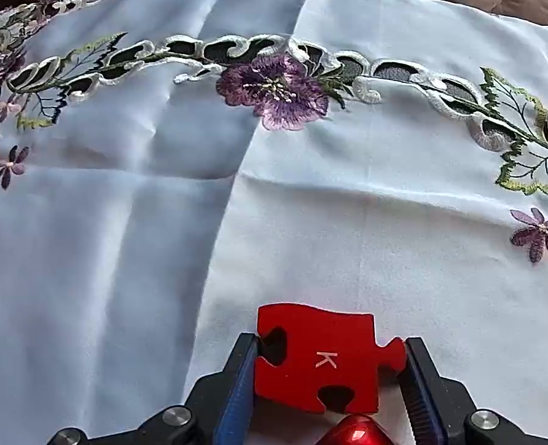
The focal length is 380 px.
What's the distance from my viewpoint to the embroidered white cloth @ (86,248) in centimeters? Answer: 14
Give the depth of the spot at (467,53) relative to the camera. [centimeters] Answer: 20
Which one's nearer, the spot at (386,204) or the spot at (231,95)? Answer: spot at (386,204)
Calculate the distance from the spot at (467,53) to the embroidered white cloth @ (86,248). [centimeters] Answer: 23
